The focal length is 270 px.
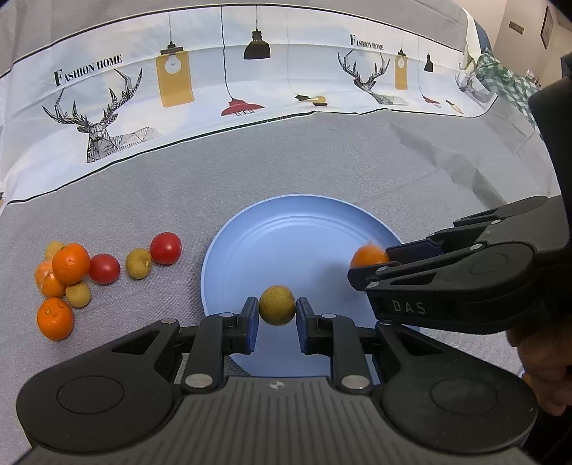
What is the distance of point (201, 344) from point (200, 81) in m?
0.492

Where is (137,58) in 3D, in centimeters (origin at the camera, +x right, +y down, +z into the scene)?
(-24.7, -31.5, 33.5)

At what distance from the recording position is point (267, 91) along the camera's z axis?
0.476 meters

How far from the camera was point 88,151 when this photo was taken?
1.087 feet

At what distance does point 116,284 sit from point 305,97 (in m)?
0.478

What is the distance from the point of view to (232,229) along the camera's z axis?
9.62 inches

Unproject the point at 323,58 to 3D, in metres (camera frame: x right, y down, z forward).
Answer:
(0.098, -0.409, 0.498)

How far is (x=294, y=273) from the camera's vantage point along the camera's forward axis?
245mm

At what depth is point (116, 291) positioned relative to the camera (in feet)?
0.702

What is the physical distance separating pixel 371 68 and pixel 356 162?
1.329 feet

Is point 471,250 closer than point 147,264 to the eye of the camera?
Yes

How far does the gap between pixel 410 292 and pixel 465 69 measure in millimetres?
1212

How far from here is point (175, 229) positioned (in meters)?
0.266

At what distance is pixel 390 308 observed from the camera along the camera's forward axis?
0.389ft

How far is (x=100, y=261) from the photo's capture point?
204mm

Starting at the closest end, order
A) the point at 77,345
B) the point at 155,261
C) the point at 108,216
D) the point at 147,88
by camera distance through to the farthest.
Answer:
the point at 77,345, the point at 155,261, the point at 108,216, the point at 147,88

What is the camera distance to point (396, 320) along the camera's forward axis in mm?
117

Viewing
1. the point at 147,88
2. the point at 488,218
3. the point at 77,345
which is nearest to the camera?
the point at 488,218

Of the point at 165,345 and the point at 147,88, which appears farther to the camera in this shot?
the point at 147,88

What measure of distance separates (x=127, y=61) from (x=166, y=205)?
11.96 inches

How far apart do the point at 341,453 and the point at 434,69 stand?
103.0 centimetres

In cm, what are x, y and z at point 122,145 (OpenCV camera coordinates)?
(-24.5, -14.7, 34.4)

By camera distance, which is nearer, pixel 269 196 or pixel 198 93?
pixel 269 196
